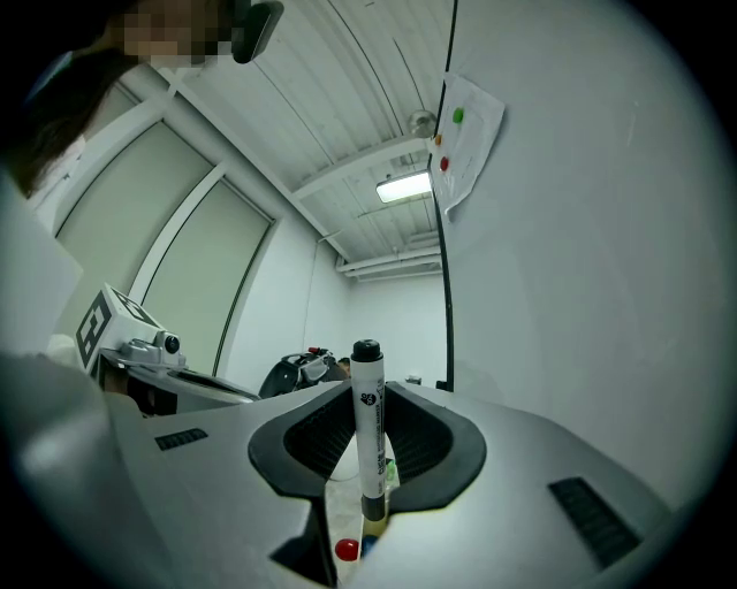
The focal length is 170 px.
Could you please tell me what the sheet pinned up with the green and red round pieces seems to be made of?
Paper
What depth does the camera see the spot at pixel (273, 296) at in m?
1.71 meters
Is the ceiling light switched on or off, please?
Switched on
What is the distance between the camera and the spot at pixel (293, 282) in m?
1.98 meters
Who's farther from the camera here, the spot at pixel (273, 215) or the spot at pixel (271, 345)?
The spot at pixel (273, 215)
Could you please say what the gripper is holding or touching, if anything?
The gripper appears to be holding a white marker with a black cap between its black fingers.
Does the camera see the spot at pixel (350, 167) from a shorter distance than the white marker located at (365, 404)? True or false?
False
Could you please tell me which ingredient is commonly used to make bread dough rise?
Yeast
